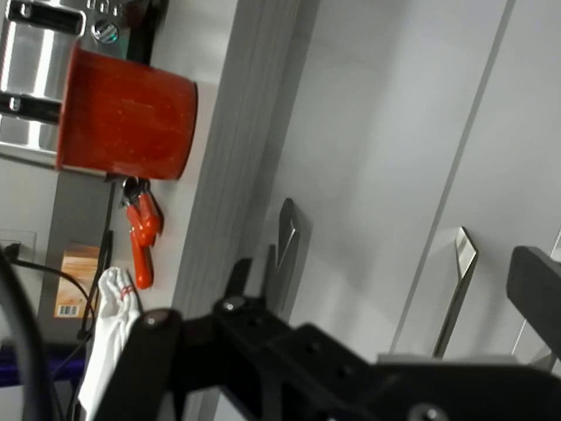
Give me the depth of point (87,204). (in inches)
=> ~34.7 in
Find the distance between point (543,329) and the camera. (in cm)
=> ~13.4 cm
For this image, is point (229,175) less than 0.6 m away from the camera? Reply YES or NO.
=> YES
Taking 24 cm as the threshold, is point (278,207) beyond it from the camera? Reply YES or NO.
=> YES
